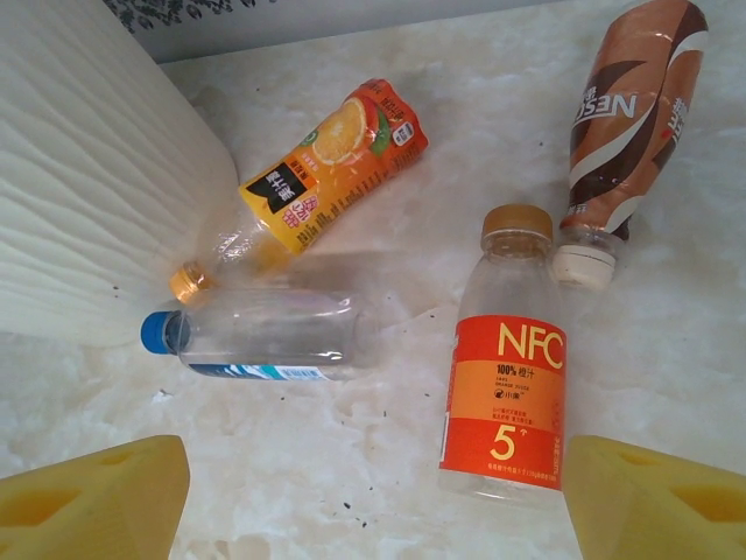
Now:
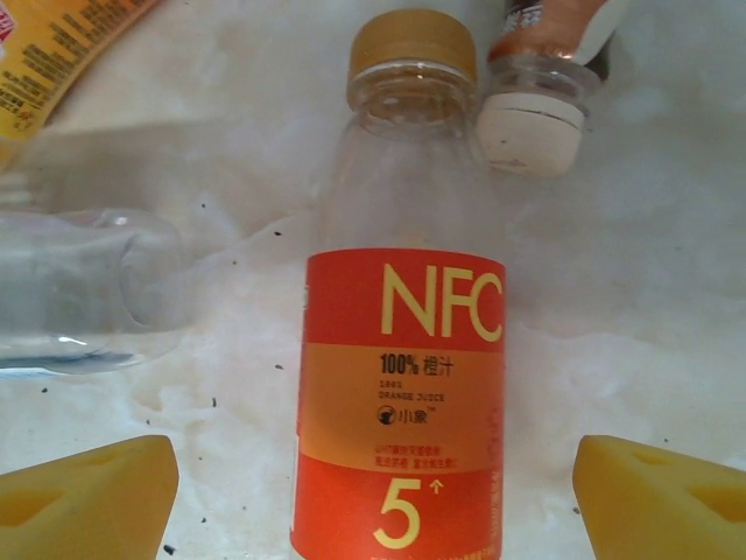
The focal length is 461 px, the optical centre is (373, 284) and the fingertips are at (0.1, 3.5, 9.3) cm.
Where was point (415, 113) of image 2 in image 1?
[518, 253]
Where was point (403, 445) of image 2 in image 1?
[507, 408]
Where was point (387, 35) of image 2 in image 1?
[504, 216]
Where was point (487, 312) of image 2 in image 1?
[553, 352]
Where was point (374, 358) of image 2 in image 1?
[494, 366]
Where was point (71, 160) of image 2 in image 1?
[315, 268]
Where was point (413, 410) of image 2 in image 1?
[512, 392]
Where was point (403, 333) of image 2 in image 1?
[509, 355]
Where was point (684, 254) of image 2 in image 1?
[690, 343]
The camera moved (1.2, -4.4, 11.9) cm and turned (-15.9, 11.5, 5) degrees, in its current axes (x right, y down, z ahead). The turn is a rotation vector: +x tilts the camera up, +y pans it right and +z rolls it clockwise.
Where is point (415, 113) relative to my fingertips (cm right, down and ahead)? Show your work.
In image 1: (518, 253)
Lens distortion: small
Corrected for the turn = (518, 253) rotated by (15.9, -11.5, -5) degrees = (417, 113)
Disparity in x = 417 − 415 = 2 px, too small to triangulate
Depth ≈ 13.0 cm
Right of the camera = (x − centre x) × depth / focal length = (415 − 373) × 13.0 / 461 = 1.2 cm
Down from the camera = (y − centre y) × depth / focal length = (113 − 284) × 13.0 / 461 = -4.8 cm
From the fingertips = (right, down, depth) − fingertips = (1.2, -4.8, 13.0) − (0.1, 3.5, 9.3) = (1.1, -8.3, 3.7) cm
Between the fingers? no
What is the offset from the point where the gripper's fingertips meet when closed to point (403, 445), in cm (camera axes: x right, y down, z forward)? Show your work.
In image 1: (507, 408)
Lens distortion: small
Corrected for the turn = (507, 408) rotated by (15.9, -11.5, -5) degrees = (412, 268)
Disparity in y = 268 − 445 = -177 px
Pixels from centre = 268 − 284 = -16 px
Depth = (focal length × move down − pixels from centre × move ahead) / disparity = (461 × (-4.4) − (-16) × 11.9) / (-177) = (-2028.4 − (-190.4)) / (-177) = -1838 / (-177) = 10.4 cm
Right of the camera = (x − centre x) × depth / focal length = (403 − 373) × 10.4 / 461 = 0.7 cm
Down from the camera = (y − centre y) × depth / focal length = (445 − 284) × 10.4 / 461 = 3.6 cm
From the fingertips = (right, down, depth) − fingertips = (0.7, 3.6, 10.4) − (0.1, 3.5, 9.3) = (0.6, 0.1, 1.1) cm
Between the fingers? maybe
